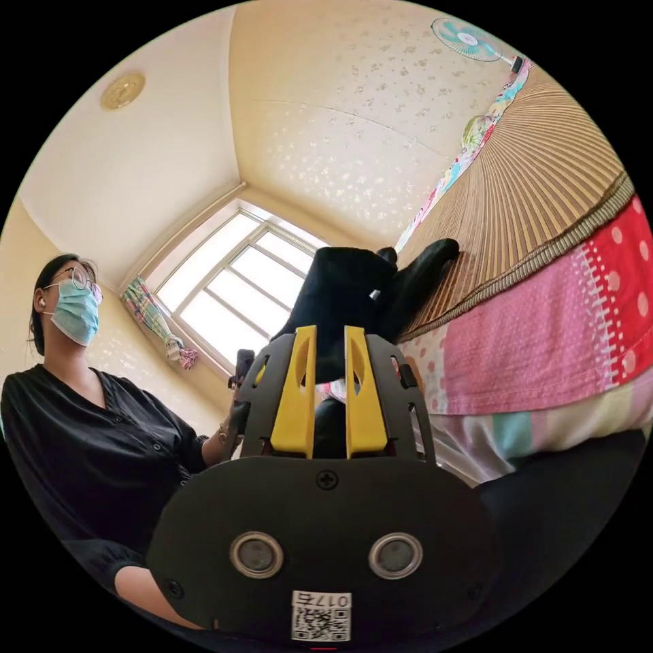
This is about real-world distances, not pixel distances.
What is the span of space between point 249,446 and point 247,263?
2.72m

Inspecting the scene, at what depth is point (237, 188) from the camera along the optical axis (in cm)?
224.3

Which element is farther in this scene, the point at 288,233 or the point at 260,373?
the point at 288,233

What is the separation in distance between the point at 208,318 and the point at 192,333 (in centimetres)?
27.7

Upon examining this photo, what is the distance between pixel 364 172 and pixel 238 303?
202.3 cm

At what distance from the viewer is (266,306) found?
222.5 centimetres

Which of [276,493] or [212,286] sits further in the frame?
[212,286]

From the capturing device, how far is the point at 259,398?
0.07 metres

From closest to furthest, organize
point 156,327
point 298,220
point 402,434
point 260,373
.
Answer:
point 402,434 → point 260,373 → point 156,327 → point 298,220

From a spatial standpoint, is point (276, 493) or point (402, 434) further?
point (402, 434)

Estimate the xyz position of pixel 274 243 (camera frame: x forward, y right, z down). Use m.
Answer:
(2.482, -0.748, -1.274)

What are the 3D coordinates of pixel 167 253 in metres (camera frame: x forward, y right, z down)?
(1.913, -2.175, -1.087)

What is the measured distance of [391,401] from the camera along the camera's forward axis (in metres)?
0.07

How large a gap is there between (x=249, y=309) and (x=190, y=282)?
1.02 m

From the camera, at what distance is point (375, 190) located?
1.54 meters

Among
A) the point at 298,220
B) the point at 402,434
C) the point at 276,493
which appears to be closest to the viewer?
the point at 276,493

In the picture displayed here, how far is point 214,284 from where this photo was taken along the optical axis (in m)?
2.22

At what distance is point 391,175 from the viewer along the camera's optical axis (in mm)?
1313

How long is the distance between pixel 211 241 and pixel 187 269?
1.859 feet

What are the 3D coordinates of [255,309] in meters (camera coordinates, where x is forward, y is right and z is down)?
(2.200, -0.868, -0.292)

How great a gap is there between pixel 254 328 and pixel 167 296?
4.757 ft

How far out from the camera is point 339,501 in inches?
1.50

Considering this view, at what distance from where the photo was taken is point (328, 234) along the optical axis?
2262mm
